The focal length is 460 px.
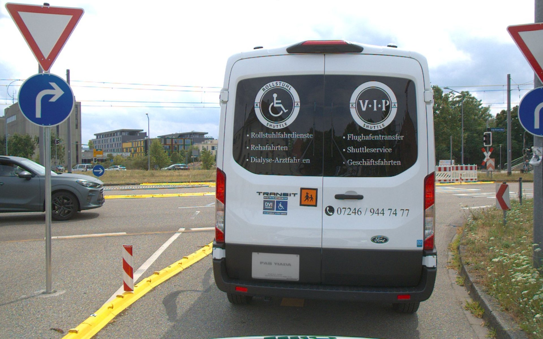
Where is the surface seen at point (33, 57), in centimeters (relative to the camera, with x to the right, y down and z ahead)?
(-293, -127, 553)

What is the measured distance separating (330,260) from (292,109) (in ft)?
4.10

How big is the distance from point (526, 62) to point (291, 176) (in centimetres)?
401

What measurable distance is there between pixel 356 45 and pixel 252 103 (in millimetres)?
1022

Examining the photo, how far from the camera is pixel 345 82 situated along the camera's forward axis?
387 centimetres

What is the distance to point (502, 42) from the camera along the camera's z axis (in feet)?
19.0

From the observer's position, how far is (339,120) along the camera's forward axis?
150 inches

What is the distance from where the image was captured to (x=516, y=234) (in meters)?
8.05

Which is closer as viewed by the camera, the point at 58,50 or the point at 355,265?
the point at 355,265

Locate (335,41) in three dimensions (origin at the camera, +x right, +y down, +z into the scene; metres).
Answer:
(0.50, -1.00, 3.83)

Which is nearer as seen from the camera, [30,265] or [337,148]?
[337,148]

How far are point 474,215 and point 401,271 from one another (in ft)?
25.9

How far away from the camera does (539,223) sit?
965 cm

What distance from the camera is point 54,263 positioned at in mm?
6822

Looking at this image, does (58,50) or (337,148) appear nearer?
(337,148)

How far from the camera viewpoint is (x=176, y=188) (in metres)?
22.5

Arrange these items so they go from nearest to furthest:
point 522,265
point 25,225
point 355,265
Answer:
point 355,265, point 522,265, point 25,225

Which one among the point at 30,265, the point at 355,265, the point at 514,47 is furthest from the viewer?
the point at 30,265

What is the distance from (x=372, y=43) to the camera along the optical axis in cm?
392

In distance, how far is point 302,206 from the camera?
387 centimetres

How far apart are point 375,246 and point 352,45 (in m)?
1.62

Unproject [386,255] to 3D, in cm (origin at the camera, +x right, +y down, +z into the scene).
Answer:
(90, 69, 373)

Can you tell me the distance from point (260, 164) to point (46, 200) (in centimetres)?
950
